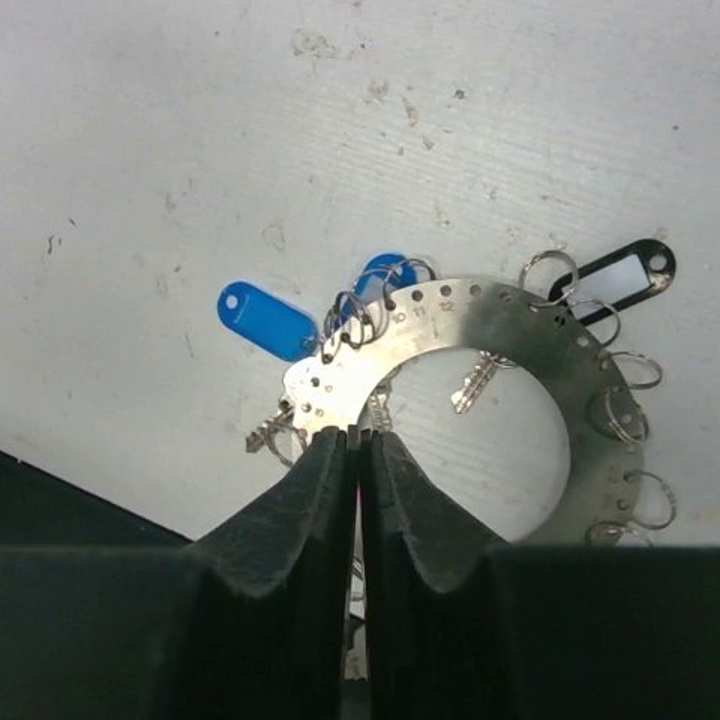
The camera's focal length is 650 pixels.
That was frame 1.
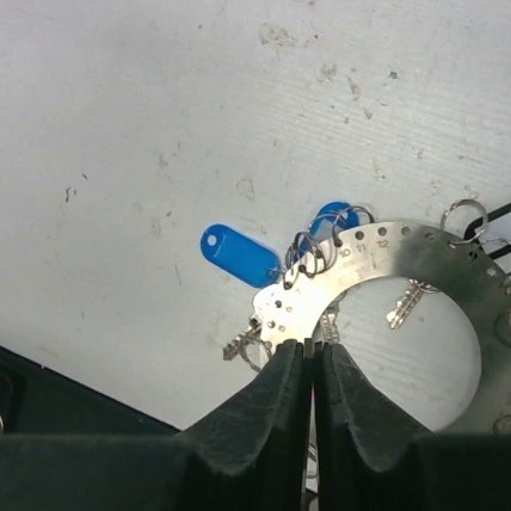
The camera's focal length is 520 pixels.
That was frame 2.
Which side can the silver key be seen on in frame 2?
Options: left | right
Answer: right
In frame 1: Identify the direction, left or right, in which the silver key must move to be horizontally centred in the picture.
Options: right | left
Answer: left
